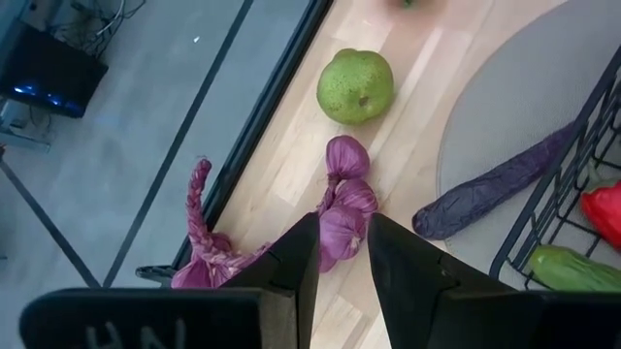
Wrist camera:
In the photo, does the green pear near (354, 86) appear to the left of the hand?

No

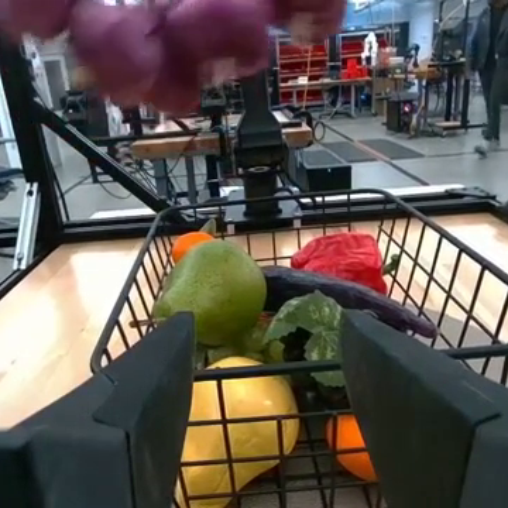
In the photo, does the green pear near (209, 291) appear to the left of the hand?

Yes

